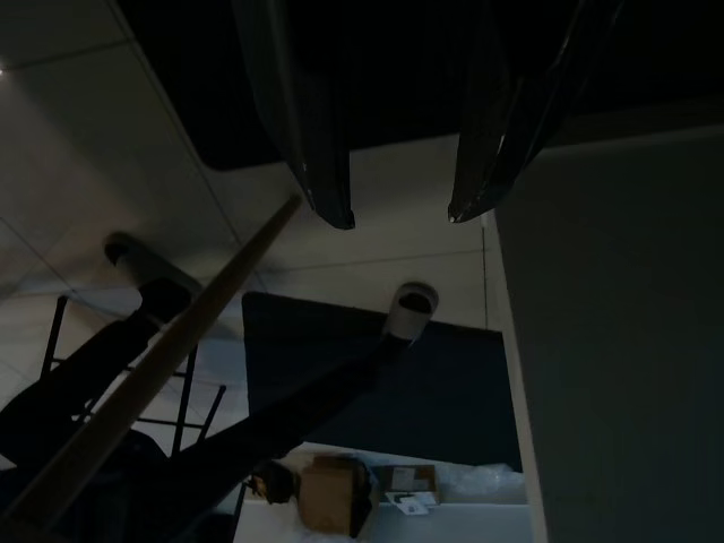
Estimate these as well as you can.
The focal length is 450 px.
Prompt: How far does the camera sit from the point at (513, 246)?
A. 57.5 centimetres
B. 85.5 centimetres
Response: A

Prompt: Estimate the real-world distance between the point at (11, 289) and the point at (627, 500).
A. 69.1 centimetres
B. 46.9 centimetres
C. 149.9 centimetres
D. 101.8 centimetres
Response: C

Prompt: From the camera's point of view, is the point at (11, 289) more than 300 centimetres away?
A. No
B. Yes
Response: A

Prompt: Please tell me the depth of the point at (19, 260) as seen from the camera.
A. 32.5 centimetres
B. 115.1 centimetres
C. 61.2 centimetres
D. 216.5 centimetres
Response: B

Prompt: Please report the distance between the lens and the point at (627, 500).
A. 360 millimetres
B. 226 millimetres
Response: A

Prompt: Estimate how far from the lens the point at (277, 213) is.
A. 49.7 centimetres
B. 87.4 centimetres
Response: B

